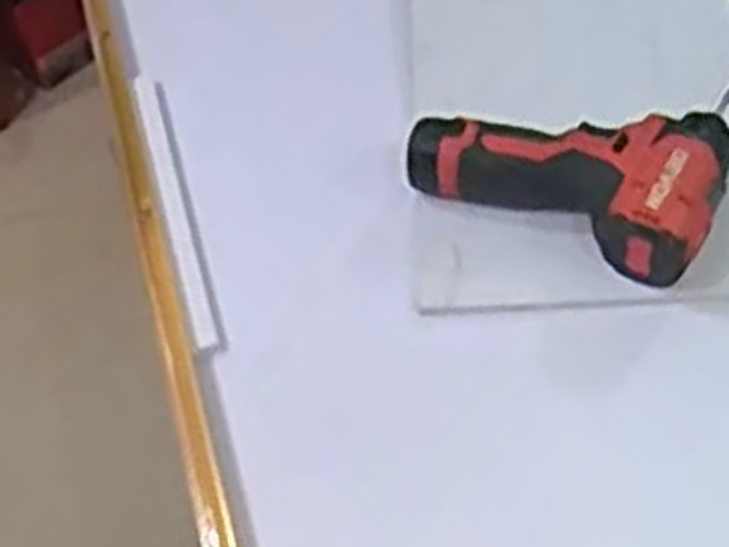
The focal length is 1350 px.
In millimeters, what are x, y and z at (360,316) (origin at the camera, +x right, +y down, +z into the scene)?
(-2, 26, 822)

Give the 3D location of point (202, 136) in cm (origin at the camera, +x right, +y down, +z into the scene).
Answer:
(-11.0, -9.3, 92.3)

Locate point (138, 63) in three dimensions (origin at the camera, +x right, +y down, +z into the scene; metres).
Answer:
(-0.162, -0.151, 0.969)

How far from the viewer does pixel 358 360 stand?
806mm

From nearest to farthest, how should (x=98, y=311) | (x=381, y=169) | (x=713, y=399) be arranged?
(x=713, y=399)
(x=381, y=169)
(x=98, y=311)

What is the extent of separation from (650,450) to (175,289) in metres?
0.30

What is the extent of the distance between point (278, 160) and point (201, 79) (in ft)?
0.32

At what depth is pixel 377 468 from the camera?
763mm

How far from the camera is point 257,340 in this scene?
82.0 cm

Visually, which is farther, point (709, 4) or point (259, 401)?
point (709, 4)

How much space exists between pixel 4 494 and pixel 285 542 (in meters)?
1.16

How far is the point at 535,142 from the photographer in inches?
32.72

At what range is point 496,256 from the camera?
83.8cm

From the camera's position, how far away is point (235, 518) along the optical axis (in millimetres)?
754

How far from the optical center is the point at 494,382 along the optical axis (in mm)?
788

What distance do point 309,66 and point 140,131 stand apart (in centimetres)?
12.6

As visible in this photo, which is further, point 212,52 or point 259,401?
point 212,52

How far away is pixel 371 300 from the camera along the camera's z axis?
0.83 metres

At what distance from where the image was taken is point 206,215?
876 millimetres

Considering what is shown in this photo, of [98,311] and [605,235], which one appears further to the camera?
[98,311]

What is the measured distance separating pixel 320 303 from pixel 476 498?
0.16 m

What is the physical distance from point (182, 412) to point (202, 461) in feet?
0.11

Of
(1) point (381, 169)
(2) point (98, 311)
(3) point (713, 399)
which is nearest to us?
(3) point (713, 399)
